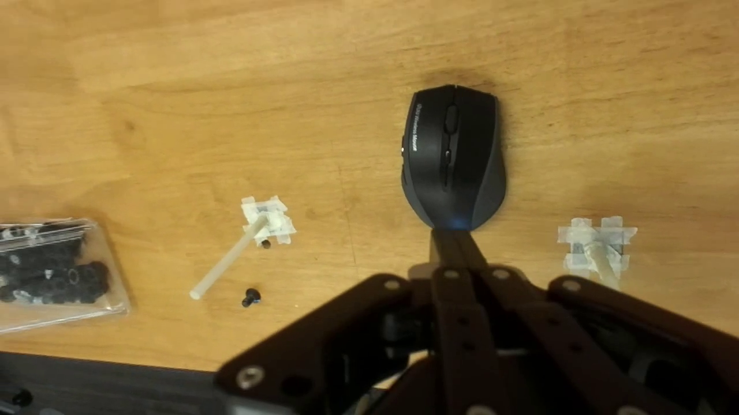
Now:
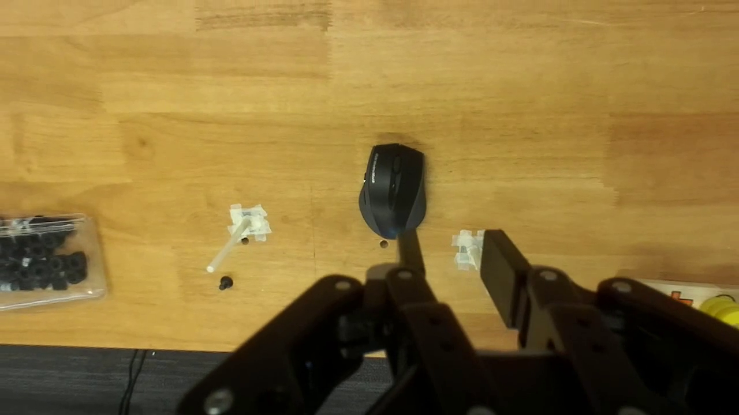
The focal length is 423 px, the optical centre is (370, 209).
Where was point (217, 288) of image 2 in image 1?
[243, 303]
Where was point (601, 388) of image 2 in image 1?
on the gripper
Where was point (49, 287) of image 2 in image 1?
[77, 300]
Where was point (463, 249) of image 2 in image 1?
[577, 248]
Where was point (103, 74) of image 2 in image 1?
[72, 44]
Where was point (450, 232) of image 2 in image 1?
[554, 222]
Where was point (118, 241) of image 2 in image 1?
[131, 249]
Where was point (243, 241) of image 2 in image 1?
[264, 244]
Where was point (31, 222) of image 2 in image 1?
[40, 231]
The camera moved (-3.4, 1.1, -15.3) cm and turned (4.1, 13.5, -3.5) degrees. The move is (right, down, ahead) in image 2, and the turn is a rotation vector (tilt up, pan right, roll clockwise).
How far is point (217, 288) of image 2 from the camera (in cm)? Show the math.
In image 1: (243, 303)
Lens distortion: small
Without the rotation = (243, 303) rotated by (-4.1, -13.5, 3.5) degrees = (112, 336)
Disparity in x = 112 - 217 = -105 px
Pixels from centre = 112 - 370 = -258 px
Depth = (focal length * move right - pixels from centre * move ahead) / disparity = (423 * (-3.4) - (-258) * (-15.3)) / (-105) = (-1438.2 - 3947.4) / (-105) = -5385.6 / (-105) = 51.3 cm
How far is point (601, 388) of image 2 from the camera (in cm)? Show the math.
In image 1: it moves with the camera, so can't triangulate
Estimated depth ~ 7.4 cm
